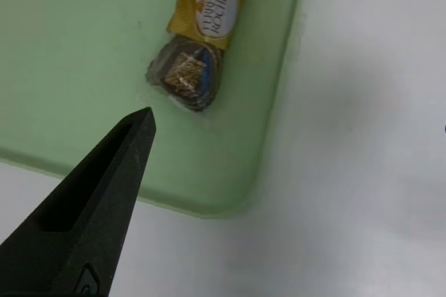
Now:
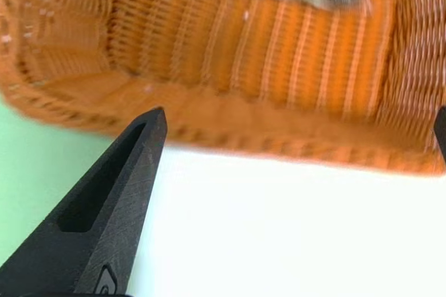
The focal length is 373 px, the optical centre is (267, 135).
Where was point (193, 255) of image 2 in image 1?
[362, 25]
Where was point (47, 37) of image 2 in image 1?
out of view
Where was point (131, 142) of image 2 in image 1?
on the gripper
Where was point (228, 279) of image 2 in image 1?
[404, 59]
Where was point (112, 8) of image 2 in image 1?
out of view
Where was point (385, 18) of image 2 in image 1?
out of view
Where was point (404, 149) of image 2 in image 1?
out of view
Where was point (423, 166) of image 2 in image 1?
out of view
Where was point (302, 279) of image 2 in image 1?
out of view
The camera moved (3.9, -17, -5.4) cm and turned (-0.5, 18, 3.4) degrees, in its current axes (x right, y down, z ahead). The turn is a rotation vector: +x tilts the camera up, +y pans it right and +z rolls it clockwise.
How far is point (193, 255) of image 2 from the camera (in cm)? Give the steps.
Match in image 1: (362, 25)
Lens distortion: small
Without the rotation = (362, 25) rotated by (0.5, -18, -3.4) degrees = (236, 23)
Shift in y = 23 - 255 = -232 px
Pixels from centre = 23 - 135 = -112 px
Depth = (focal length × move down - pixels from centre × move ahead) / shift = (373 × (-17) - (-112) × (-5.4)) / (-232) = (-6341 - 604.8) / (-232) = -6945.8 / (-232) = 29.9 cm
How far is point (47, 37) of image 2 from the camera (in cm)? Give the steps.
Match in image 1: out of view, so can't triangulate
Estimated depth ≈ 22.6 cm
